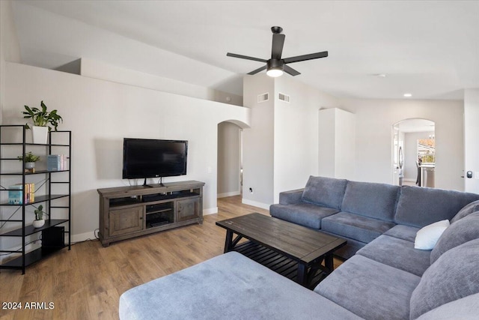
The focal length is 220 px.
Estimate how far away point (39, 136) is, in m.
2.740
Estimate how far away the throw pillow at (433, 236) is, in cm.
199.1
